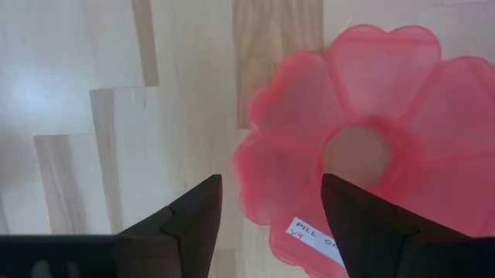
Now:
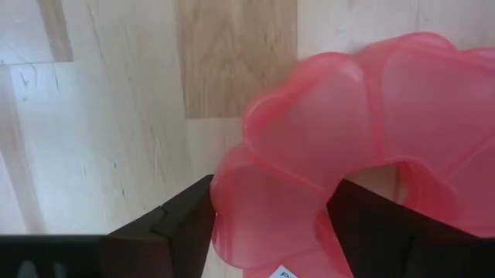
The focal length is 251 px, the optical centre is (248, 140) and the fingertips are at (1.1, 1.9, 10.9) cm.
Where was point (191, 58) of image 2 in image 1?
[245, 85]
